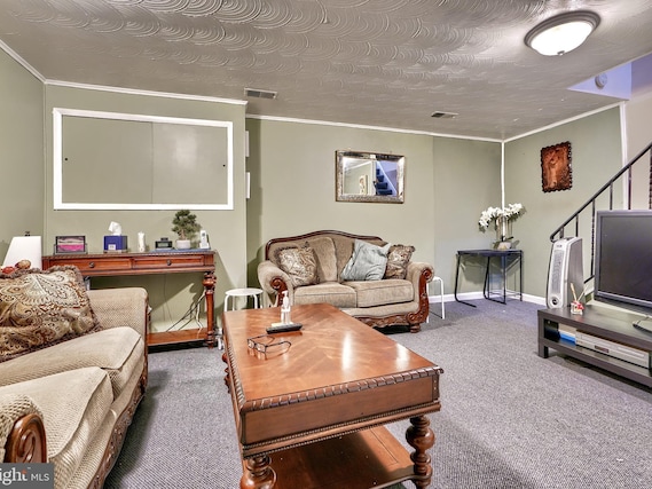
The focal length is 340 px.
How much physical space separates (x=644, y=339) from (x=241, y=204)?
3.54 m

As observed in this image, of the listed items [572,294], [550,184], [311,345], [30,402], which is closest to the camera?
[30,402]

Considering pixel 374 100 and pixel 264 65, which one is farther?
pixel 374 100

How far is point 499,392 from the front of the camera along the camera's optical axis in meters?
2.20

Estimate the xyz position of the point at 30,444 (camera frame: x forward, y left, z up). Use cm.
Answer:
(83, 68, -47)

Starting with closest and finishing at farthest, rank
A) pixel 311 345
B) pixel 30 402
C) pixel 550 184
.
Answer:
pixel 30 402 < pixel 311 345 < pixel 550 184

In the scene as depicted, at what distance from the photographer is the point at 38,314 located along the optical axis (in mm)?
1694

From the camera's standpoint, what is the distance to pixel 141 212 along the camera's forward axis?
353cm

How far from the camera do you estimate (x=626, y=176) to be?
372cm

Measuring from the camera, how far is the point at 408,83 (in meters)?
3.22

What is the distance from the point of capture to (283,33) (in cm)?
243

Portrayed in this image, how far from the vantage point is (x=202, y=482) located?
1.48 metres

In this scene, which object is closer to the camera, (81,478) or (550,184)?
(81,478)

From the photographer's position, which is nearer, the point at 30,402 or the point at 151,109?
the point at 30,402

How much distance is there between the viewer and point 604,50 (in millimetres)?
2591

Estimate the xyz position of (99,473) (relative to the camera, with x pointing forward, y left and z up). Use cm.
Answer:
(130, 83, -84)

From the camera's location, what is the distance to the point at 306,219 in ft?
14.5

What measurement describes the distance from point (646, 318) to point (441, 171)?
10.3 ft

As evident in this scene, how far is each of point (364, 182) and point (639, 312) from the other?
315cm

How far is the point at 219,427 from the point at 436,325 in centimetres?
263

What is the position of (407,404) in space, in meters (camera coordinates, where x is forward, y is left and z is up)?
(1.25, -0.30, -0.59)

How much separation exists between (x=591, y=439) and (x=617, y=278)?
54.7 inches

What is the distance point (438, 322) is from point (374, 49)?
290cm
